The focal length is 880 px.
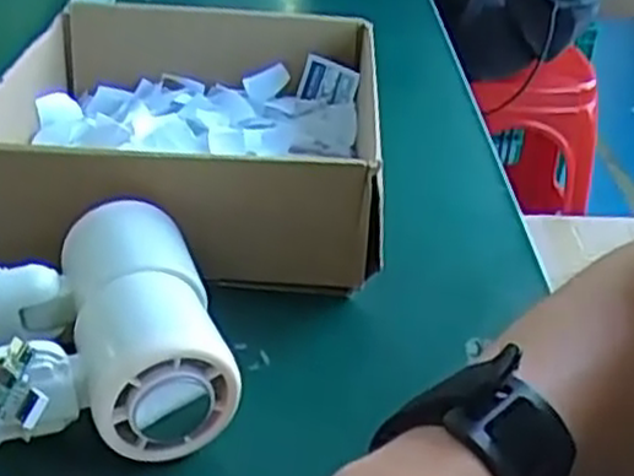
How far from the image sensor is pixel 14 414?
0.309 m

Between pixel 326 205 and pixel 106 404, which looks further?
pixel 326 205

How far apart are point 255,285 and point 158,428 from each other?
0.117 metres

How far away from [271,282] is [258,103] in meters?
0.168

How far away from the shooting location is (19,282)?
0.363m

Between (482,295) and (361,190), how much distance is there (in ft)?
0.315

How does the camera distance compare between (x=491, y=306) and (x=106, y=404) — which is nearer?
(x=106, y=404)

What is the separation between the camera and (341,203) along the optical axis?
409mm

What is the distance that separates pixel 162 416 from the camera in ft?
1.086

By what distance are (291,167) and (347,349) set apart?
8.9cm

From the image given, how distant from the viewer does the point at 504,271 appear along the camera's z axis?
472mm

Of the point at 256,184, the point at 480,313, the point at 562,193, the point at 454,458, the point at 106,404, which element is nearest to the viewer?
the point at 454,458

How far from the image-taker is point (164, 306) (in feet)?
1.152

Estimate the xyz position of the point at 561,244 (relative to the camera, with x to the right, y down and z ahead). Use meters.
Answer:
(0.343, 0.009, 1.269)

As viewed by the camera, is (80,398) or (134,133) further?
(134,133)

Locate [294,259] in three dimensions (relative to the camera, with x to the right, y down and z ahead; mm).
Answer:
(-11, 10, 428)

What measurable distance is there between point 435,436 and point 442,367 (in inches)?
6.24

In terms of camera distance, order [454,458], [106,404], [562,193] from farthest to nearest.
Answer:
[562,193] → [106,404] → [454,458]

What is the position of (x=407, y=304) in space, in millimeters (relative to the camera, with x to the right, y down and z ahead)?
(44, 32, 434)

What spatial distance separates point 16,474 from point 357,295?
184 mm

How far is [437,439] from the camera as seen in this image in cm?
25.9

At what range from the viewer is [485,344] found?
0.413 metres

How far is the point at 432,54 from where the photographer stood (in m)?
0.696
